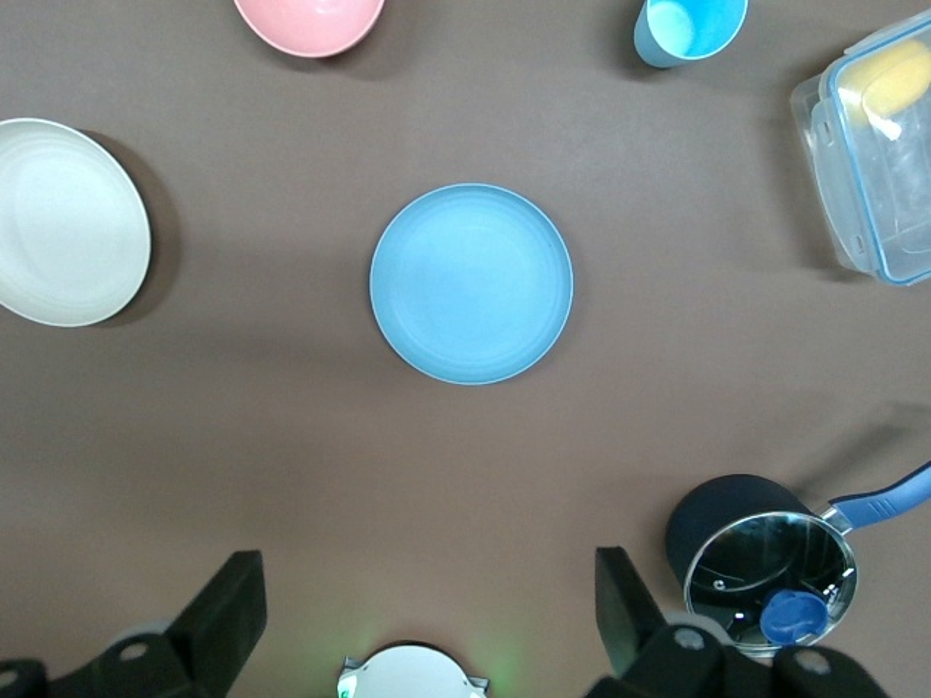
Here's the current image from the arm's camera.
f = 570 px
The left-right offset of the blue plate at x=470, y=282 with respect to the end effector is 16mm to the right.
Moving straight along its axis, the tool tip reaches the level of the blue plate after 420mm.
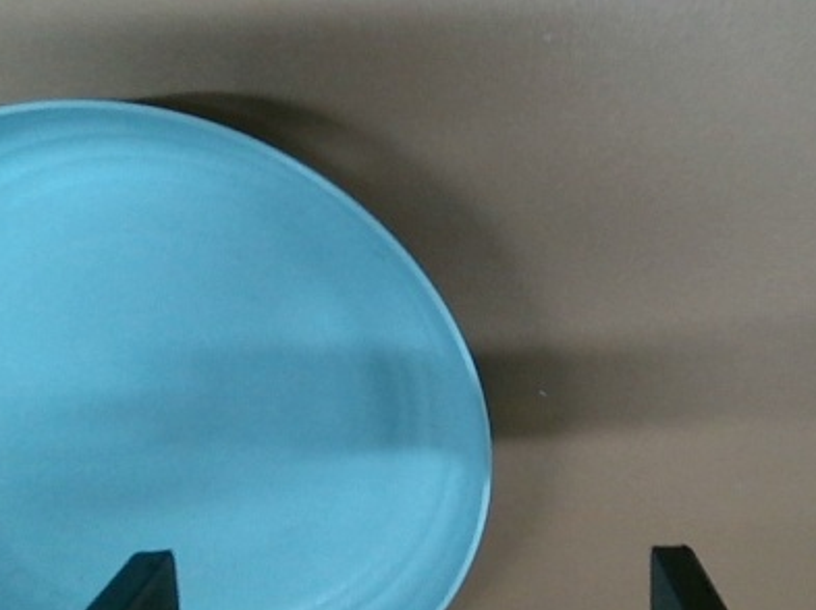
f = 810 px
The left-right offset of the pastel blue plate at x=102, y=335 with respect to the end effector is 98mm to the left.
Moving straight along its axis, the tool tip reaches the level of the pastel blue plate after 79mm.
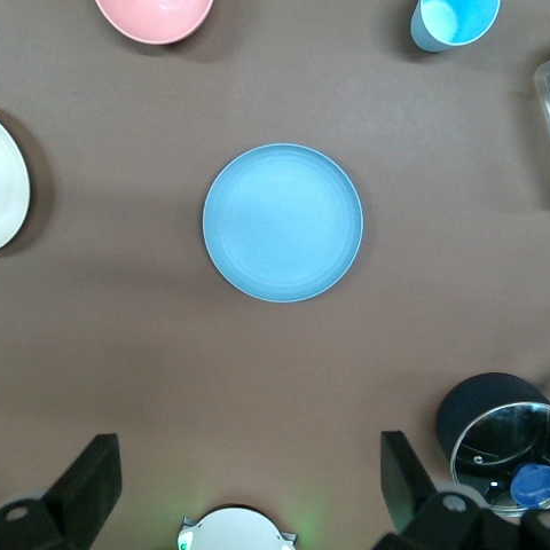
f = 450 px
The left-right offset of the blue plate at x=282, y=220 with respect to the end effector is 16mm to the right.
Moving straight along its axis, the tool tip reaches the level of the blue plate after 420mm.
